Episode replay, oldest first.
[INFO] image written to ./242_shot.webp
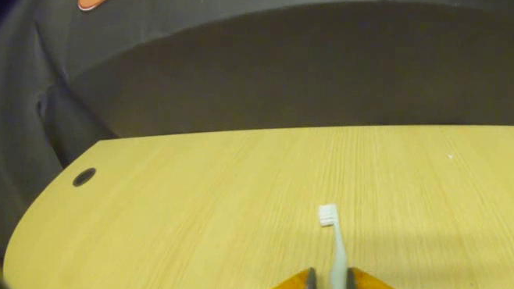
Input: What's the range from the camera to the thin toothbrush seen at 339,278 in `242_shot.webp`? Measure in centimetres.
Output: 13.6 cm
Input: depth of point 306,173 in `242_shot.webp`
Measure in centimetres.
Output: 26.2 cm
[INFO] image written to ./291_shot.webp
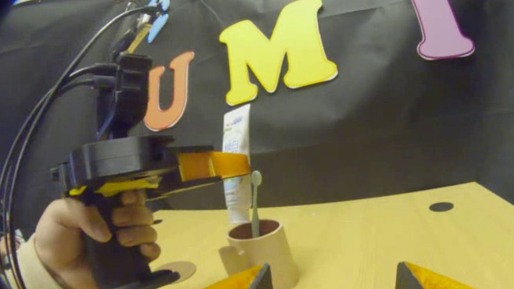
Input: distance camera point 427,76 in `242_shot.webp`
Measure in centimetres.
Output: 24.6 cm
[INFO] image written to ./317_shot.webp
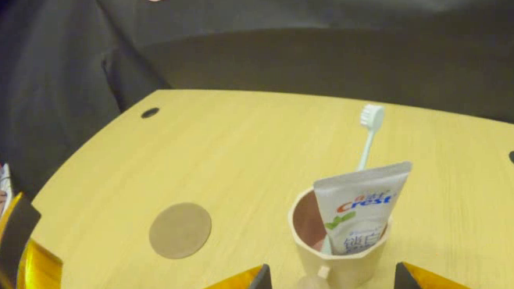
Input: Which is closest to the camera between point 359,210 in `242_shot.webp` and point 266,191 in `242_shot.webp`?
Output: point 359,210 in `242_shot.webp`
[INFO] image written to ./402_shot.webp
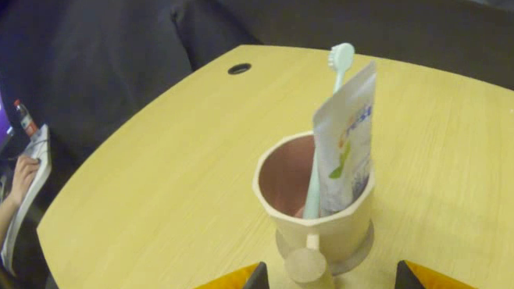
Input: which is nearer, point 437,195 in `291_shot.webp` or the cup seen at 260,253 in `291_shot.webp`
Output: the cup seen at 260,253 in `291_shot.webp`
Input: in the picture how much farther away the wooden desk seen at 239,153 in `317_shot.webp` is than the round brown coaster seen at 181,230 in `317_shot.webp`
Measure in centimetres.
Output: 13.1 cm
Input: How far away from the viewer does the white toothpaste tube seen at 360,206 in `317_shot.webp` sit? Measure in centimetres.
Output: 12.2 cm
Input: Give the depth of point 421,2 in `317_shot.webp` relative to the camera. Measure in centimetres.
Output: 29.0 cm
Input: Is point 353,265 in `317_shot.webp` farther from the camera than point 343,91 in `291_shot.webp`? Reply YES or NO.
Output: NO
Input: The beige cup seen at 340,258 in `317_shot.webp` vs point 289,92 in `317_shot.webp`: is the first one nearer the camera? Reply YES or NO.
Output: YES
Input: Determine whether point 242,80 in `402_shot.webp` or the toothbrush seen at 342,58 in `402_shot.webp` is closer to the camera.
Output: the toothbrush seen at 342,58 in `402_shot.webp`
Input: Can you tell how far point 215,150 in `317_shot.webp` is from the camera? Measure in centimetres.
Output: 46.6 cm
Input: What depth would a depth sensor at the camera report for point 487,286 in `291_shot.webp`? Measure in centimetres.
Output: 14.1 cm
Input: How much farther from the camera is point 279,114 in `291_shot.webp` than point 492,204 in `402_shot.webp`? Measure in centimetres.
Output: 51.7 cm
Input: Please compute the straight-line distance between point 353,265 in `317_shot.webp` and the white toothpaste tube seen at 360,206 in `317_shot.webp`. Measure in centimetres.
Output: 6.6 cm
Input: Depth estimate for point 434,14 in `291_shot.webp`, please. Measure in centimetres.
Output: 41.8 cm
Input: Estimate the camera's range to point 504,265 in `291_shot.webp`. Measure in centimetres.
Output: 15.4 cm
